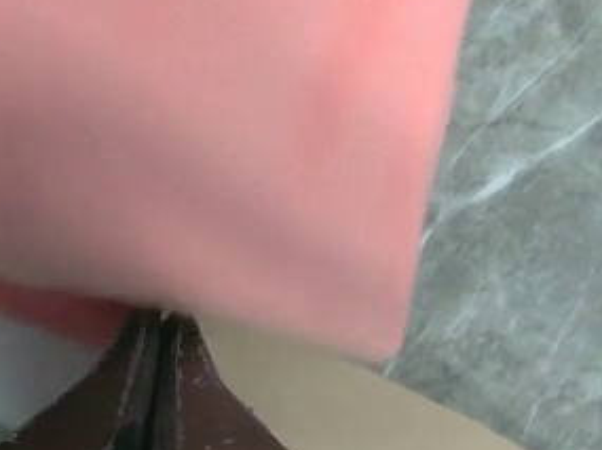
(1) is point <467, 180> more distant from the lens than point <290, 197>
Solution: Yes.
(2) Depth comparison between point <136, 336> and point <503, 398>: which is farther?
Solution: Point <503, 398>.
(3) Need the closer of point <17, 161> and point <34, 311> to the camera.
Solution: Point <17, 161>.
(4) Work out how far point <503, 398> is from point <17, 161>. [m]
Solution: 0.205 m.
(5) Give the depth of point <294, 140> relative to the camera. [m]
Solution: 0.147 m.
